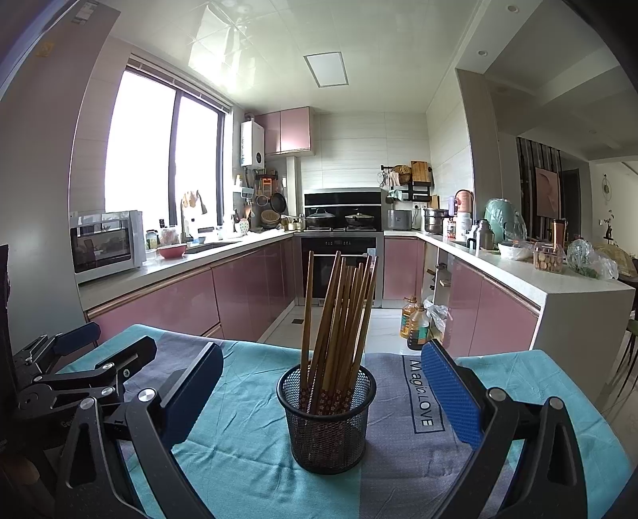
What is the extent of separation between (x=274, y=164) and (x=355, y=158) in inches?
38.95

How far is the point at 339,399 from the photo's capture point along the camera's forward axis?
0.696 feet

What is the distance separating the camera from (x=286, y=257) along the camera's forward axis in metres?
2.406

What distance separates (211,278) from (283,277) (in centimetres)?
116.2

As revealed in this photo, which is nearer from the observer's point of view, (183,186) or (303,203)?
(183,186)

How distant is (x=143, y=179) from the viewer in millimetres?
1255

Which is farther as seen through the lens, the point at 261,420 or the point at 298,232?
the point at 298,232

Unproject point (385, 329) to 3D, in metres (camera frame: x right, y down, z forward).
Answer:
(0.567, 0.459, 2.011)

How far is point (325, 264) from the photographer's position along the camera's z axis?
2.447 m

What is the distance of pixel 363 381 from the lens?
0.715ft

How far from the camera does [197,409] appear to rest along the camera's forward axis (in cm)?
7.7

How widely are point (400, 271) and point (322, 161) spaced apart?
157.2 cm

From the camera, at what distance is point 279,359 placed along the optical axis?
0.393 meters

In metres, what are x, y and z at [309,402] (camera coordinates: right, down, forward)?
(-0.010, 0.125, 0.220)

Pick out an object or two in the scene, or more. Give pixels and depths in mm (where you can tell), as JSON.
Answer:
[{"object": "white counter", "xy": [558, 280]}, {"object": "oven", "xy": [321, 271], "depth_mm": 2473}, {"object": "black mesh cup", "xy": [328, 419]}]

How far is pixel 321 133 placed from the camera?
8.570ft

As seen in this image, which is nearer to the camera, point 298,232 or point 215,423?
point 215,423

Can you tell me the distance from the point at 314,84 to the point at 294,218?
1.531m
